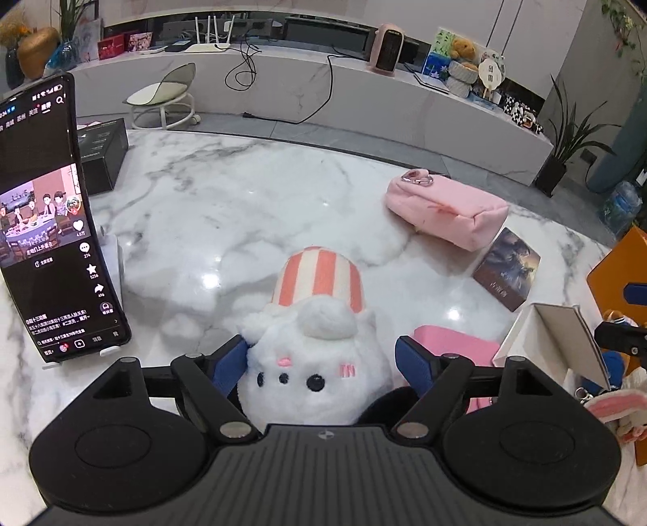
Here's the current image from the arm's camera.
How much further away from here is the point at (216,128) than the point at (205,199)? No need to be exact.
858 mm.
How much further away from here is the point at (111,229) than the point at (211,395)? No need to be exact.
156 mm.
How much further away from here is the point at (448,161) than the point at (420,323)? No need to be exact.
1079 mm.
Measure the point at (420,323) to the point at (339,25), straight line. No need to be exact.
1513 mm.
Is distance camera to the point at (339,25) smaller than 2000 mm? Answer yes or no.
Yes.
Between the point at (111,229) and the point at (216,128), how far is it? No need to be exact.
1097 mm.
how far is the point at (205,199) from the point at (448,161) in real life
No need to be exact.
1338 mm.
